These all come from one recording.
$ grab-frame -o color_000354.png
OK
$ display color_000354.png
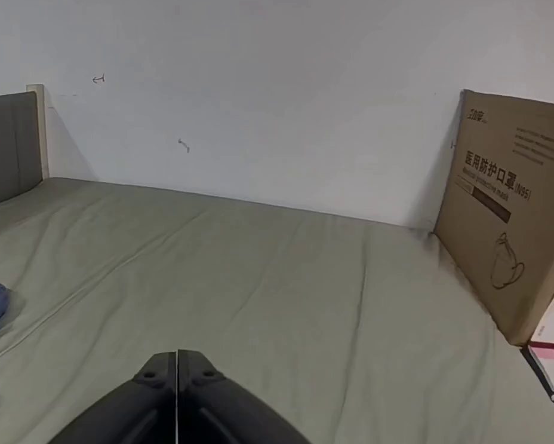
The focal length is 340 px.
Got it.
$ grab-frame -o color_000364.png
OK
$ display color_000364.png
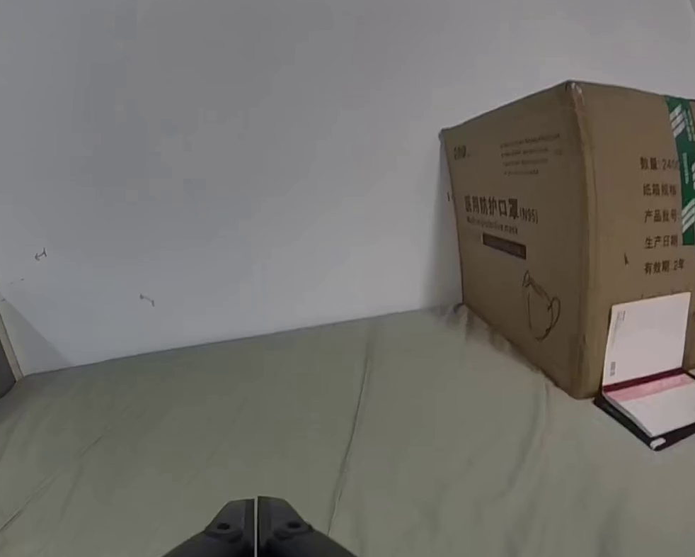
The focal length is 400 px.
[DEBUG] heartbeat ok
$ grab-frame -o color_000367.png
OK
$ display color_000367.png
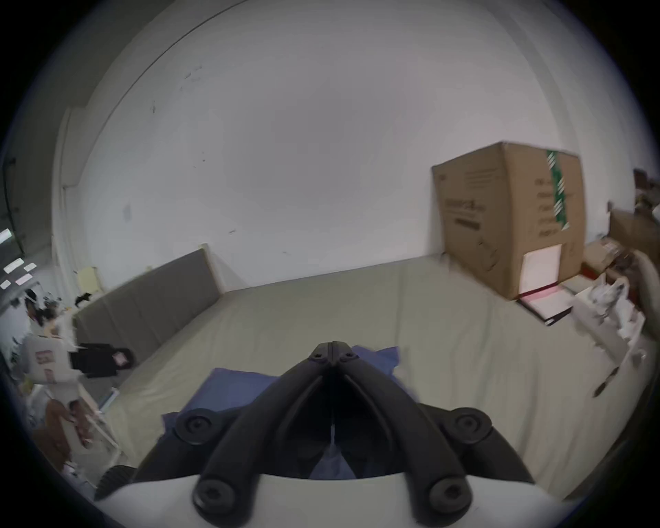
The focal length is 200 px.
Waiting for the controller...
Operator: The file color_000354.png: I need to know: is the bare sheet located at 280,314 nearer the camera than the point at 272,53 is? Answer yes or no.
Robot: Yes.
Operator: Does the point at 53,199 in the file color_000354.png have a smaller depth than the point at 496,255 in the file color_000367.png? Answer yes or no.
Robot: No.
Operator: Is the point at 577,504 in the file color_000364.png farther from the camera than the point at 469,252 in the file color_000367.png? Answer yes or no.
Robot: No.
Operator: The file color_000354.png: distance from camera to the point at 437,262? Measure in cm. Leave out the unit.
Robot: 95.9
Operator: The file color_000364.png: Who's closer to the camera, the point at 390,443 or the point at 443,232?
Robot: point at 390,443
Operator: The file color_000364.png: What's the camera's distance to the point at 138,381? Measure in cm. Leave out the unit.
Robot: 88.6
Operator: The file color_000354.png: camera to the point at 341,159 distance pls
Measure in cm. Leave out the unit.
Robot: 112.4
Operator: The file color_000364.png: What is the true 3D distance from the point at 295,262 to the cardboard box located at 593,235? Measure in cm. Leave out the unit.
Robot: 77.7
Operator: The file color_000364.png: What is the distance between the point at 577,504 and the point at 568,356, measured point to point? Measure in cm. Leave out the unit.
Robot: 30.4
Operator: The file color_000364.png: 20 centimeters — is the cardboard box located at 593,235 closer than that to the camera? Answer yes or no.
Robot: No.
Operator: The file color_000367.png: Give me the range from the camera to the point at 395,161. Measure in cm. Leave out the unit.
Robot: 92.0
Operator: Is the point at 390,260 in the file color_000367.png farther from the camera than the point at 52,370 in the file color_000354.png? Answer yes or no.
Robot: Yes.
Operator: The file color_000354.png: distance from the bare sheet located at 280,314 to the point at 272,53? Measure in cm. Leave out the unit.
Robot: 79.1
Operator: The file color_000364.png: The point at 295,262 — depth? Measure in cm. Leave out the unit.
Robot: 112.8
